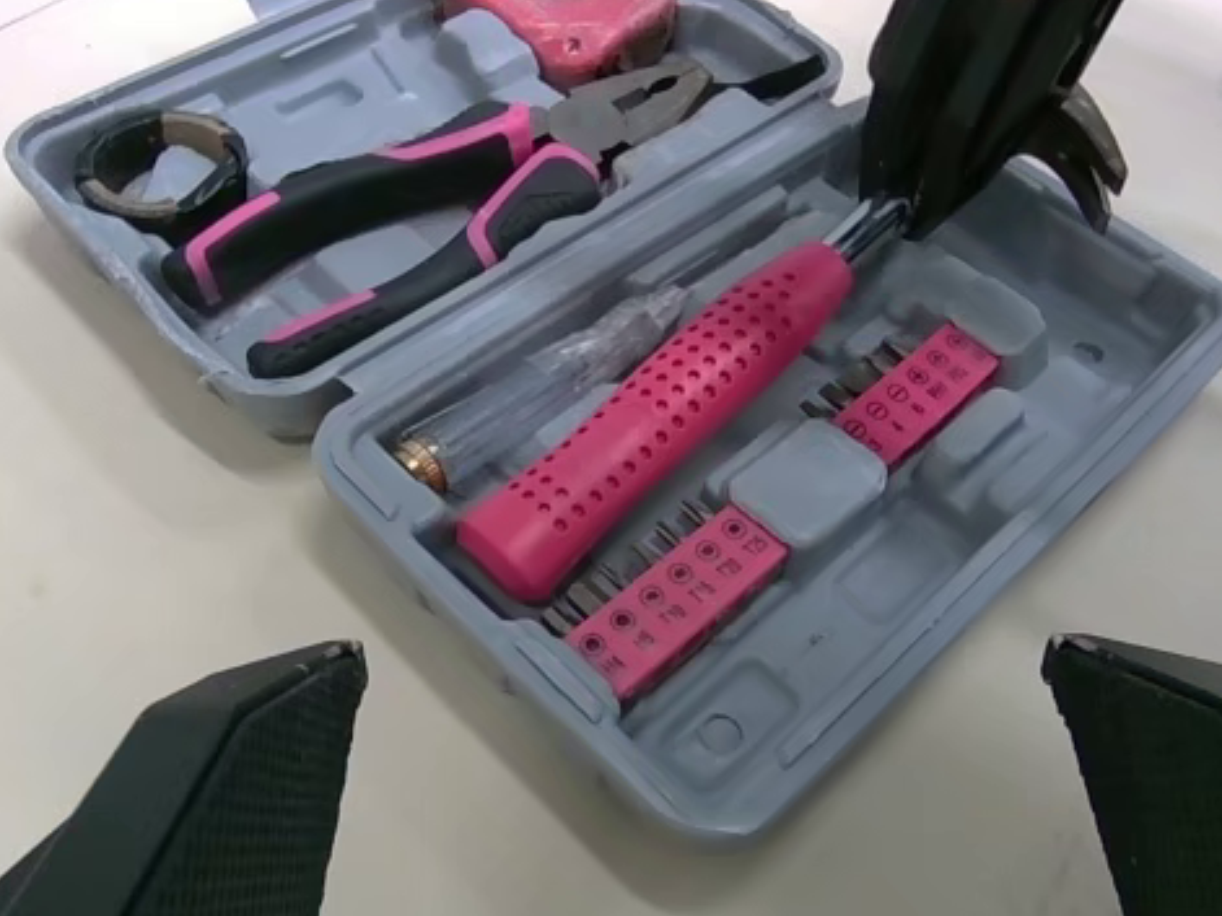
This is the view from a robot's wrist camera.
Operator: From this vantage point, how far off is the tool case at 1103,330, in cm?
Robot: Approximately 25.1 centimetres.
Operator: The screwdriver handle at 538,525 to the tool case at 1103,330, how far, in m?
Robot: My estimate is 0.156 metres.
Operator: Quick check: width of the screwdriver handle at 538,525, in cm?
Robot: 1.9 centimetres wide.
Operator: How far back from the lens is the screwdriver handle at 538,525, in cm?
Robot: Roughly 19.4 centimetres from the viewpoint.
